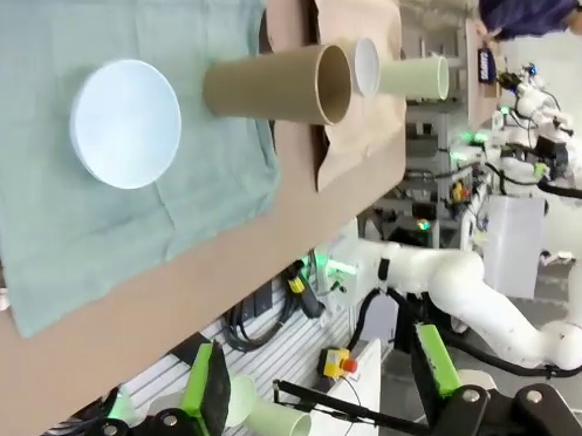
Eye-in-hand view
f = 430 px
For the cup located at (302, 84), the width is 7.3 centimetres.
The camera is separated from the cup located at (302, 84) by 43.5 centimetres.
